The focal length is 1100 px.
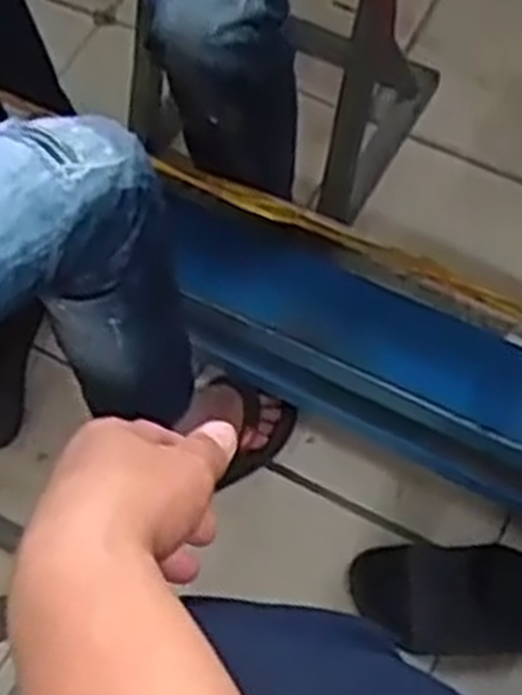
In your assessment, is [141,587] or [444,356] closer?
[141,587]

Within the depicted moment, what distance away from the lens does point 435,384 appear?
39.79 inches

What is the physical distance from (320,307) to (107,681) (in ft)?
2.406

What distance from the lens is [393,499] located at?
4.047 feet

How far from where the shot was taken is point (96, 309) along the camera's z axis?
2.680ft

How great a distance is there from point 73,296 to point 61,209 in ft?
0.378

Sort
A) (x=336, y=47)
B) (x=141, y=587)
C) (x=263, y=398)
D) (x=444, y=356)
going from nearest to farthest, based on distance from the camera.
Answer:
(x=141, y=587) → (x=444, y=356) → (x=263, y=398) → (x=336, y=47)

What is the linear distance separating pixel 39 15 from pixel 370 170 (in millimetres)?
563

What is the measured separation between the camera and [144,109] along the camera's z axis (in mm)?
1356

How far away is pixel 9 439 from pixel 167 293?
1.641 ft

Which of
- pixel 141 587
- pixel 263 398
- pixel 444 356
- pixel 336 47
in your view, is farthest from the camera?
pixel 336 47

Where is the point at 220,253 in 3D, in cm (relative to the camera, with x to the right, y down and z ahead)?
(-3.7, -8.9, 105.7)

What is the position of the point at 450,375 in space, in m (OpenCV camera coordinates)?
(0.176, 0.027, 1.010)

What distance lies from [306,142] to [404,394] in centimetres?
55.1

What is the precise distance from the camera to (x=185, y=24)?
80.7cm

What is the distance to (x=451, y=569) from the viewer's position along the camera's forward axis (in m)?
1.110

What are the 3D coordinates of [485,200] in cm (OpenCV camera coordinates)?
(31.3, -20.4, 152.5)

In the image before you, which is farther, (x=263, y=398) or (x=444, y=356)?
(x=263, y=398)

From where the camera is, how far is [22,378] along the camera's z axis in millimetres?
1323

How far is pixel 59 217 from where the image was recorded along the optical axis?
0.695 metres

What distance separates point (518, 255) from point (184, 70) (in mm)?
847

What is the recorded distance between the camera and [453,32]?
1.651 meters
